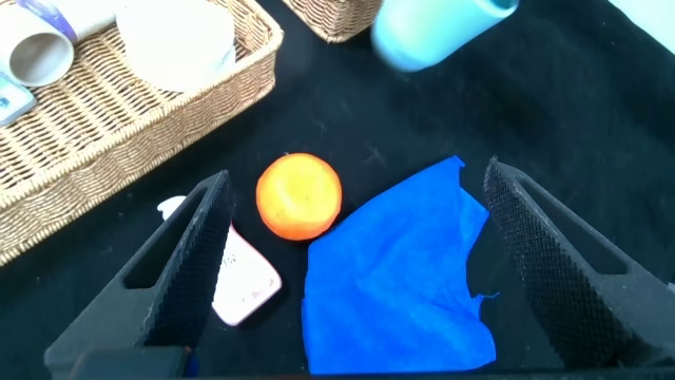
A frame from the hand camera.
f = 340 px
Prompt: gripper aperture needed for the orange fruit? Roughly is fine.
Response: ~7 centimetres

